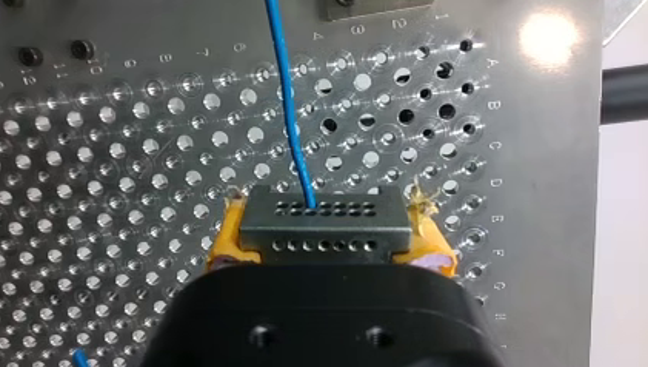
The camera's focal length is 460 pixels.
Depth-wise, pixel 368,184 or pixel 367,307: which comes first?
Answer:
pixel 367,307
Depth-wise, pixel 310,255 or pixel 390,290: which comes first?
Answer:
pixel 390,290
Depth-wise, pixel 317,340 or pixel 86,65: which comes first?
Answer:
pixel 317,340
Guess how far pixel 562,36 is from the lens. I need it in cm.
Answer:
24.0
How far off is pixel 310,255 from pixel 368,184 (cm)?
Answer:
16.0
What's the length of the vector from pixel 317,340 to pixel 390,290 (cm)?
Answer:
1.8
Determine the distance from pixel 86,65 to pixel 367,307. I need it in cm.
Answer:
25.9
